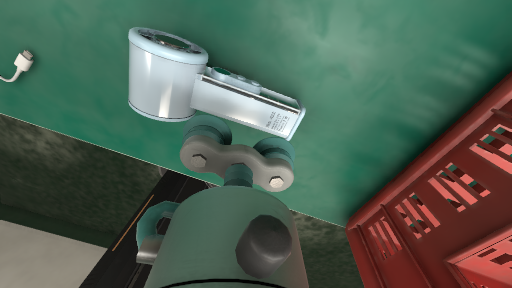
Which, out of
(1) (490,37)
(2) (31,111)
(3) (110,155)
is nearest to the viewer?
(1) (490,37)

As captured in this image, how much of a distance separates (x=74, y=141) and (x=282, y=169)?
64.35 inches

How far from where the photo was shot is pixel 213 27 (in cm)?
18.0

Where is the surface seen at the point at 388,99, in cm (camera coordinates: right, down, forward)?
(14.1, -4.7, 20.1)

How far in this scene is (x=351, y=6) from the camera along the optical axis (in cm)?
16.3

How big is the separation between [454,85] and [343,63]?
0.374ft

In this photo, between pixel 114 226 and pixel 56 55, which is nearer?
pixel 56 55

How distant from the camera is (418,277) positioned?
184mm

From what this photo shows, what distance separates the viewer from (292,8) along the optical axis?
0.549 ft

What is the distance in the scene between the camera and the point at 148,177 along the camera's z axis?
1.34m

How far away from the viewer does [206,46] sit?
7.44 inches

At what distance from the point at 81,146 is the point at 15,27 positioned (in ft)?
4.57

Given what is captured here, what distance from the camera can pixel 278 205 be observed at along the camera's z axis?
0.223 ft

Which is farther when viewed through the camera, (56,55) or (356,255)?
(356,255)

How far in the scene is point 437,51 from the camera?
0.17 meters

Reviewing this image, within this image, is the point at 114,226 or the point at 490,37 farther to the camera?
the point at 114,226

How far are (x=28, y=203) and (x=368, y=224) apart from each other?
2542mm

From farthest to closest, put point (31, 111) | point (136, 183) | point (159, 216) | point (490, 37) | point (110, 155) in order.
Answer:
1. point (136, 183)
2. point (110, 155)
3. point (31, 111)
4. point (490, 37)
5. point (159, 216)

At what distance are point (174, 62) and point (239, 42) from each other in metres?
0.07

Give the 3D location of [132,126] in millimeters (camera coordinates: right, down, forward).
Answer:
(-160, -23, 245)

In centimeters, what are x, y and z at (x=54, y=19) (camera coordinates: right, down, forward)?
(-20.0, -12.3, 18.8)

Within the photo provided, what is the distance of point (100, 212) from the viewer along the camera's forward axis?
1.61 meters
